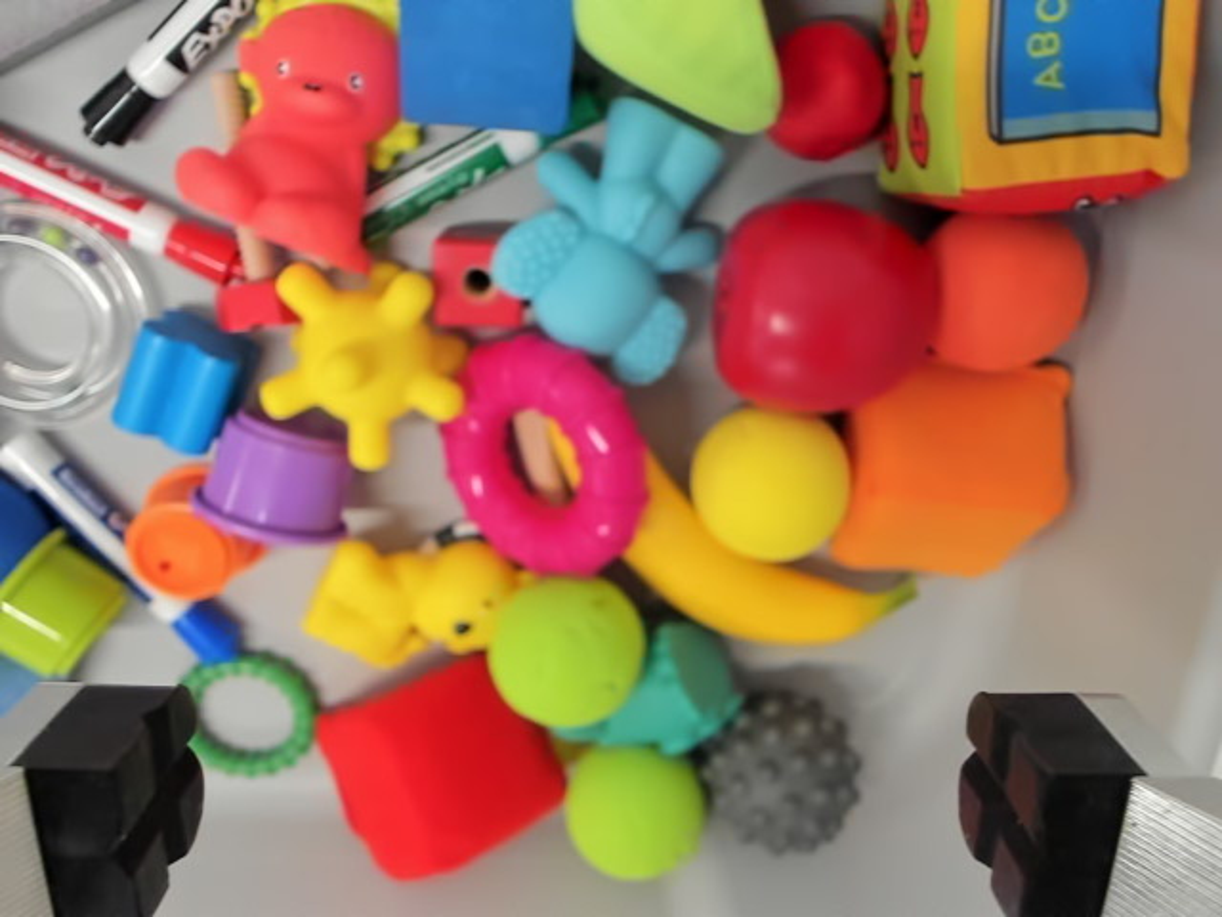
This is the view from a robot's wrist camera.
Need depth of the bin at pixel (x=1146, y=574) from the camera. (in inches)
13.5 in
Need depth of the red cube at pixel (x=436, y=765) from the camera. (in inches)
15.6 in
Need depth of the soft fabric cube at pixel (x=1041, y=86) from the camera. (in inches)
11.6 in
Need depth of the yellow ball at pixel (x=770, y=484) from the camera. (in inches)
14.0 in
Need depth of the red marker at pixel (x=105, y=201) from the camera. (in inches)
13.6 in
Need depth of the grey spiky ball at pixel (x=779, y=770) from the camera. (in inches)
15.6 in
